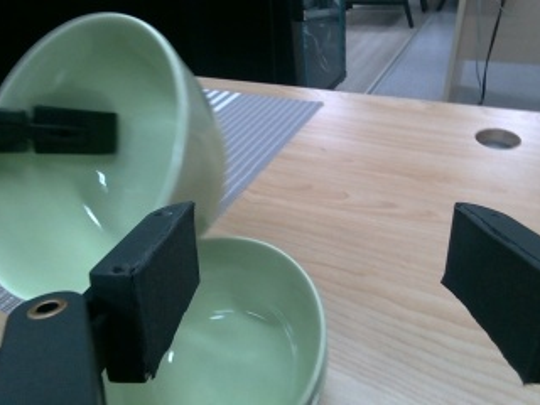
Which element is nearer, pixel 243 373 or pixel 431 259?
pixel 243 373

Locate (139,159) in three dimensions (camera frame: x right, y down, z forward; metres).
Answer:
(-0.075, -0.025, 0.215)

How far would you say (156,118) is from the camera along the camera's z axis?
0.209 metres

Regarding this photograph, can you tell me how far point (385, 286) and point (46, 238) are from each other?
232mm

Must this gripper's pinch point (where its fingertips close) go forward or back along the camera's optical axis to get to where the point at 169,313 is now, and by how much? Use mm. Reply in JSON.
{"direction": "back", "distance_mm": 30}

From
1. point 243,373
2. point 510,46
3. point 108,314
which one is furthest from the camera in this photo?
point 510,46

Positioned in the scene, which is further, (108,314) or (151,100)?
(151,100)

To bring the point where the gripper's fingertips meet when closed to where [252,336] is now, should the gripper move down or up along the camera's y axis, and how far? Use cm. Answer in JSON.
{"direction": "down", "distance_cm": 7.8}

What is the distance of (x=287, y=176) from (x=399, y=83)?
195.2 centimetres

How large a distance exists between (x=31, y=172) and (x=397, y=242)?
272 millimetres

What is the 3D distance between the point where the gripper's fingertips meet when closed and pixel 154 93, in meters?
0.138

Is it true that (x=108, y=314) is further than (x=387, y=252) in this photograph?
No

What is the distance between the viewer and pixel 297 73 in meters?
1.583

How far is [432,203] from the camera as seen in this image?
0.351 meters

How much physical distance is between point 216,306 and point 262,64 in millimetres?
1375

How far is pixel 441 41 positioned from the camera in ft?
8.401

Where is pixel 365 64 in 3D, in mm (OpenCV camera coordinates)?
(631, -907, 2379)

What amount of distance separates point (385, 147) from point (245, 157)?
172 millimetres

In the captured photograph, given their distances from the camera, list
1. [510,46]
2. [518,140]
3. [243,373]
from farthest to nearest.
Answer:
[510,46] → [518,140] → [243,373]

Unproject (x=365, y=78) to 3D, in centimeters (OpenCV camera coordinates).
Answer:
(58.8, -76.2, 221.5)

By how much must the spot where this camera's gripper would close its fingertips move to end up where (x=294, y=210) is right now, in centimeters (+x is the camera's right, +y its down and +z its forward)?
(0.9, -0.1, 25.9)

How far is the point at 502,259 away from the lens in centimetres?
7.5

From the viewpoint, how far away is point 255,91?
2.026 ft

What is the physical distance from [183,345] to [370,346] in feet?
0.415

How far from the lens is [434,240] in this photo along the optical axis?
315 millimetres

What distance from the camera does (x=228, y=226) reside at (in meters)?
0.365

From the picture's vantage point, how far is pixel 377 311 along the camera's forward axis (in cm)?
27.0
